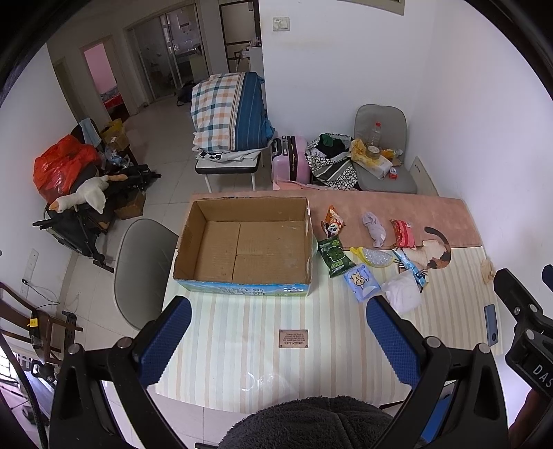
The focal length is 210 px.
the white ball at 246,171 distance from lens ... No white ball visible.
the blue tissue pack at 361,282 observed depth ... 21.0 inches.
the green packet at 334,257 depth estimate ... 22.2 inches.
